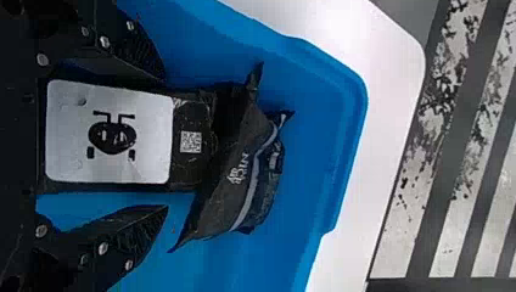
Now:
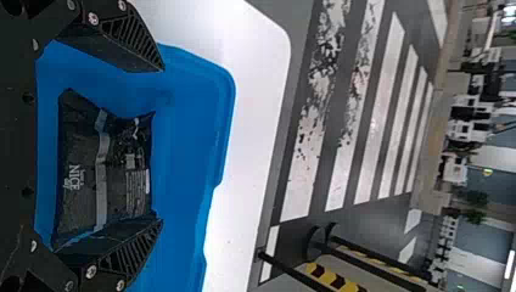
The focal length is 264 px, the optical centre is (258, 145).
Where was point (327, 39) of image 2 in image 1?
[445, 72]
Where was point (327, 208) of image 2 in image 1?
[433, 274]
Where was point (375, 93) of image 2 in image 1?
[509, 137]
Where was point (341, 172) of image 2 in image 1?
[454, 231]
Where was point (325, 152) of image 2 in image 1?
[433, 203]
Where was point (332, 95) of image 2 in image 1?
[447, 136]
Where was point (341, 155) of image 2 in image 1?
[455, 209]
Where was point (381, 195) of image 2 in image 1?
[513, 273]
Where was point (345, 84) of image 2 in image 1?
[465, 124]
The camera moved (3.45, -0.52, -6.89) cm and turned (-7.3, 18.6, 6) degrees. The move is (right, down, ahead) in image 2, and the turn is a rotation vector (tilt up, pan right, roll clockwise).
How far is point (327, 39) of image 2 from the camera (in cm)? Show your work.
Same point in image 1: (445, 72)
Lens distortion: small
Corrected for the turn = (445, 72) rotated by (7.3, -18.6, -6) degrees = (334, 35)
Shift in x = 334 - 327 = 7 px, too small to triangulate
Depth ≈ 198.6 cm
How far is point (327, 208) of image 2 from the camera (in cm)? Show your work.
Same point in image 1: (433, 274)
Lens distortion: small
Corrected for the turn = (433, 274) rotated by (7.3, -18.6, -6) degrees = (332, 209)
Shift in x = 332 - 327 = 5 px, too small to triangulate
Depth ≈ 252.3 cm
